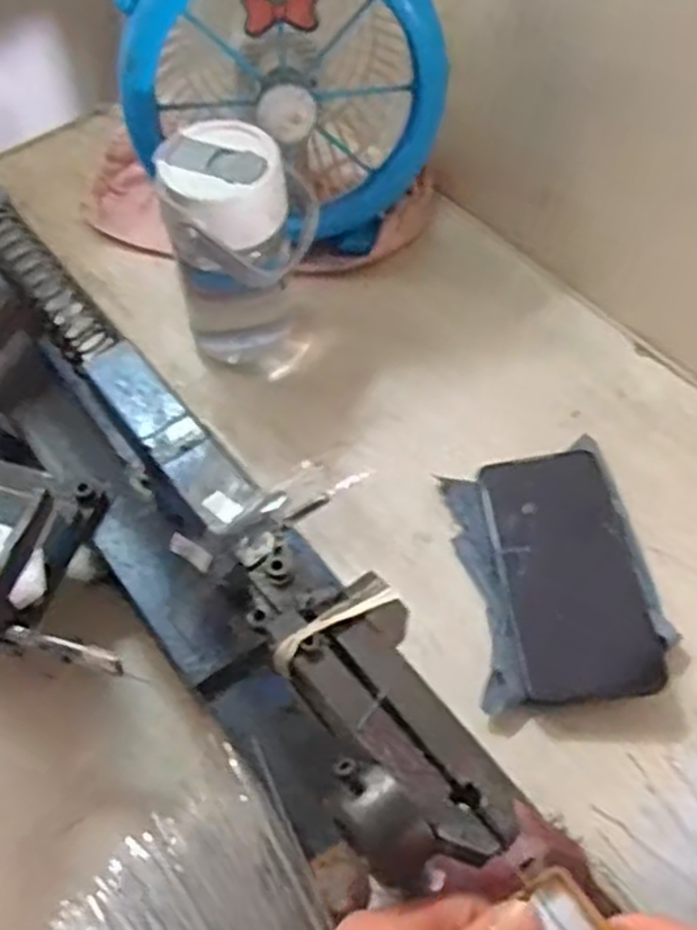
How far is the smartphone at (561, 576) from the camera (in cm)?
51.5
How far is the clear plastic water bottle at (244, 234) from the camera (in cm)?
58.8
